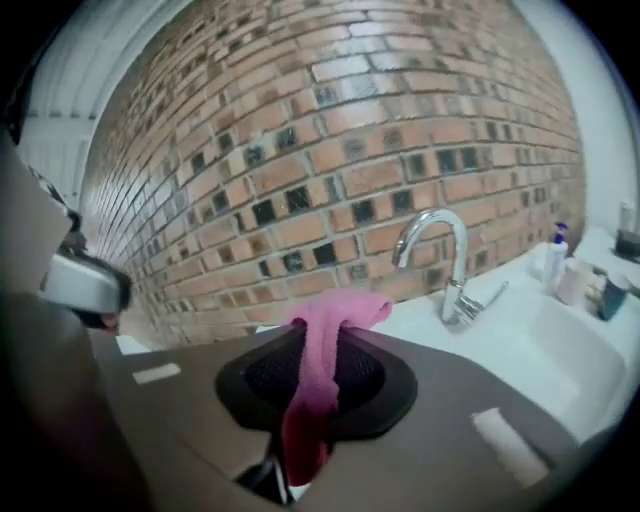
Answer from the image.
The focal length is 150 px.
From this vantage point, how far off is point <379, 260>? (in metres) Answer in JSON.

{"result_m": 0.307}

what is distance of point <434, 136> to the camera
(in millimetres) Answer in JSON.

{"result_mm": 208}

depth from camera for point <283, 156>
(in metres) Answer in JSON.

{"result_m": 0.257}

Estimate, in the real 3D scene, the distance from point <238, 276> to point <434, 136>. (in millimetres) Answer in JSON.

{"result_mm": 539}

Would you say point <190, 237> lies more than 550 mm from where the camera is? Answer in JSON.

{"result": false}

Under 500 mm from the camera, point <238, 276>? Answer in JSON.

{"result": true}

